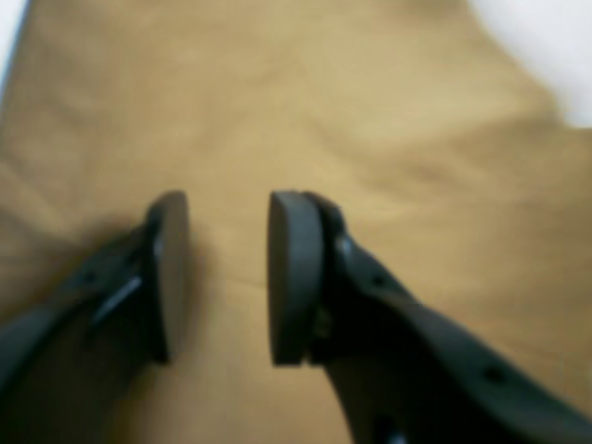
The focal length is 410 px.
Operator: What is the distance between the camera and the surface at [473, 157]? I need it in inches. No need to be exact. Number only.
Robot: 11
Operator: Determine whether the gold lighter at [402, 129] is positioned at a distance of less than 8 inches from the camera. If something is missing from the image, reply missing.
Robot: missing
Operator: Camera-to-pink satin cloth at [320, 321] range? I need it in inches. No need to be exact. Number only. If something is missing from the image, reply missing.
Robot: missing
